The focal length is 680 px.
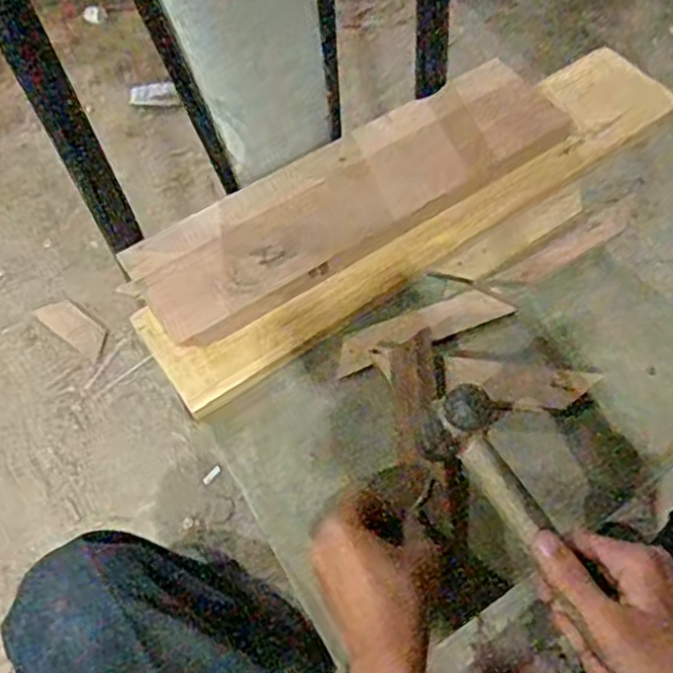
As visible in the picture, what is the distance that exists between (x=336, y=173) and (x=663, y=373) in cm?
32.2

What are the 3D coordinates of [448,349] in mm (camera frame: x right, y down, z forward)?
(93, 11, 560)

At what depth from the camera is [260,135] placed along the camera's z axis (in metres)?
0.594

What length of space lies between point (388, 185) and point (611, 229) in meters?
0.201

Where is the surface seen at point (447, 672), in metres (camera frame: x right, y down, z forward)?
(0.136, 0.409, 0.825)

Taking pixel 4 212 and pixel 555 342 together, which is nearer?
pixel 555 342

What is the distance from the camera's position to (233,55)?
0.542 m

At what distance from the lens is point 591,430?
0.518 meters

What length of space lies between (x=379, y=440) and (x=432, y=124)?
1.008 feet

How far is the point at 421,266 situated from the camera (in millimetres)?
594

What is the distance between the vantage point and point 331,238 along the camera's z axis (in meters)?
0.581

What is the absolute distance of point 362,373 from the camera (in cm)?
55.4

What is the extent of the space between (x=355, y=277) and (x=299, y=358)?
0.281ft

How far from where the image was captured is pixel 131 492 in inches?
36.72

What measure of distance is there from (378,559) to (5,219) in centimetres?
101.9

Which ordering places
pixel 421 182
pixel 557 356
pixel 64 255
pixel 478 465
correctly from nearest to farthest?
pixel 478 465 → pixel 557 356 → pixel 421 182 → pixel 64 255

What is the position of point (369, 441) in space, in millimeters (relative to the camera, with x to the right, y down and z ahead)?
(25, 81, 519)

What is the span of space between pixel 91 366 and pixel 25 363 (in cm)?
10.3

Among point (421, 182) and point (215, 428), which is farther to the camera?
point (421, 182)

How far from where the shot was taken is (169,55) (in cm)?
52.6

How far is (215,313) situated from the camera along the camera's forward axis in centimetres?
54.7

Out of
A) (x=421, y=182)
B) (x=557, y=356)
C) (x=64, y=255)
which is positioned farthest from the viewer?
(x=64, y=255)
